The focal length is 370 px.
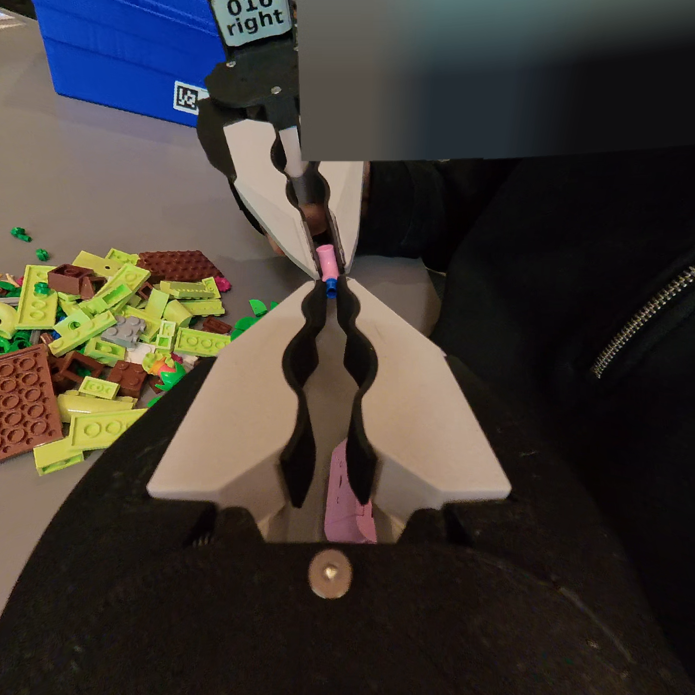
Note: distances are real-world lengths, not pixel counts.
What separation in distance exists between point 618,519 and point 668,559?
0.066 feet

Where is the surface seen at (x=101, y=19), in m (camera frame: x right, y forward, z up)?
(-0.234, 0.321, 0.311)

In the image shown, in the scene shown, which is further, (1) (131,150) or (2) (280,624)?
(1) (131,150)

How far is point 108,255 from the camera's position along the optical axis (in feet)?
0.749

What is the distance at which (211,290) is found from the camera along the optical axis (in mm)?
253

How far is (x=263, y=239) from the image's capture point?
32.8cm

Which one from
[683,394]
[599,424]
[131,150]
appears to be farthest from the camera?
[131,150]

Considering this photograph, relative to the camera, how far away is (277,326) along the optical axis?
4.16 inches

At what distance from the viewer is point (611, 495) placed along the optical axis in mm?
172

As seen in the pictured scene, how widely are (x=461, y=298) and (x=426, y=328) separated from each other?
0.053 meters

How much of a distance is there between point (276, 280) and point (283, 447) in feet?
0.792

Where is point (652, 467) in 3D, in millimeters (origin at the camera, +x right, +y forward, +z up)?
(123, 161, -48)

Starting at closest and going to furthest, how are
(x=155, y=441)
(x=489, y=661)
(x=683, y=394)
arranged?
(x=489, y=661)
(x=155, y=441)
(x=683, y=394)

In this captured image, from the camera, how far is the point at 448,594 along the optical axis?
51 millimetres

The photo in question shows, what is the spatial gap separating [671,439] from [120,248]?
32.9 cm

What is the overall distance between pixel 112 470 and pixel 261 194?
13.0 cm

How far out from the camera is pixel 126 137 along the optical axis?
359 millimetres

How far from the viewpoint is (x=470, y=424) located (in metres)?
0.079

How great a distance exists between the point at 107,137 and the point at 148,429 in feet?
1.327

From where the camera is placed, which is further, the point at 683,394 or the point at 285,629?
the point at 683,394

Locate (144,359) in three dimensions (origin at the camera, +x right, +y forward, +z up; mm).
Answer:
(-109, 195, -5)

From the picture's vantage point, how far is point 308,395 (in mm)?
237

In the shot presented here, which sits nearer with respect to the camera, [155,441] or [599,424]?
[155,441]
